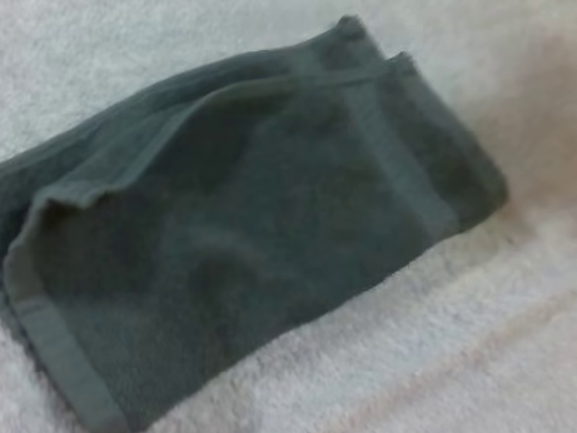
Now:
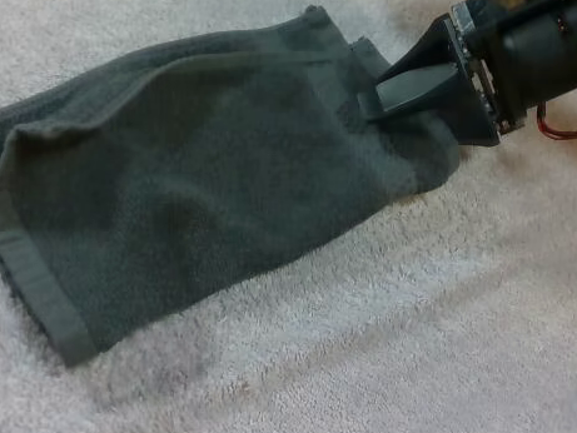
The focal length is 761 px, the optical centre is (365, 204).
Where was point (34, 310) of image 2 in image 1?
[61, 387]
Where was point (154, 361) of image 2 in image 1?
[190, 431]
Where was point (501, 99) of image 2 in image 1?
moved
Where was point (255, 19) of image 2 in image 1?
[287, 34]
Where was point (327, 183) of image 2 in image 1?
[367, 218]
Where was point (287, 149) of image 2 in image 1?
[324, 182]
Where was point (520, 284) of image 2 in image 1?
[569, 317]
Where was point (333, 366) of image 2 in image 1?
[379, 424]
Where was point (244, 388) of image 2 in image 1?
out of view
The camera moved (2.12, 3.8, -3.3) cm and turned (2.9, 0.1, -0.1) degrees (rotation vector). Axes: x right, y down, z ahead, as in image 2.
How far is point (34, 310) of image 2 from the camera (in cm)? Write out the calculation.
In image 1: (61, 387)
Lens distortion: small
With the camera's turn undone = (61, 387) rotated by (-2.9, -0.1, 0.1) degrees = (55, 428)
Disparity in y = 428 - 310 = 118 px
Pixels from centre = 428 - 204 = 224 px
Depth = (focal length · move down - pixels from centre · move ahead) / disparity = (761 · 3.8 - 224 · (-3.3)) / 118 = (2891.8 - (-739.2)) / 118 = 3631 / 118 = 30.8 cm
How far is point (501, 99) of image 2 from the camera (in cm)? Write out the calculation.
In image 1: it moved, so can't triangulate
Depth ≈ 39.9 cm
